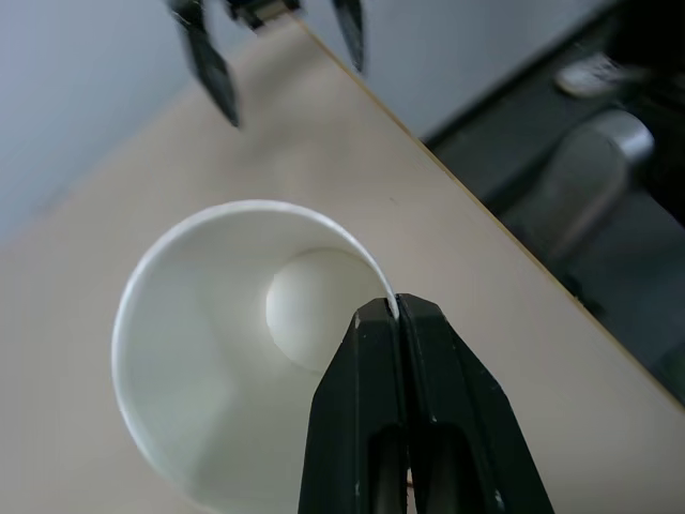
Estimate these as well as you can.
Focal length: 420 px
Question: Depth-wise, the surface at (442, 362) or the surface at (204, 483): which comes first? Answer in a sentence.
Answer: Between the surface at (442, 362) and the surface at (204, 483), the one more in the foreground is the surface at (442, 362).

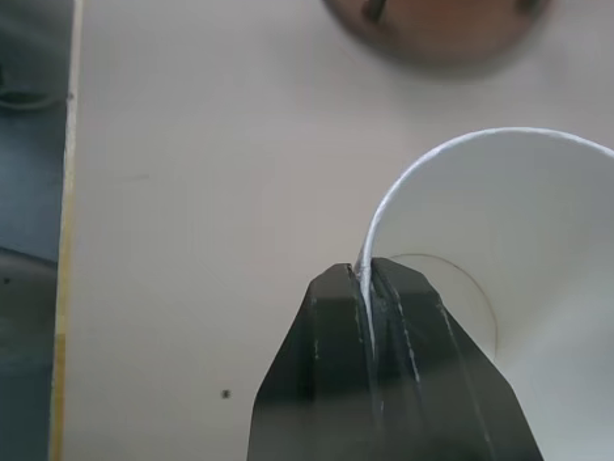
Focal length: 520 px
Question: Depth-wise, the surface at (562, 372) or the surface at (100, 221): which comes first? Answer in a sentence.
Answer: Between the surface at (562, 372) and the surface at (100, 221), the one more in the foreground is the surface at (562, 372).

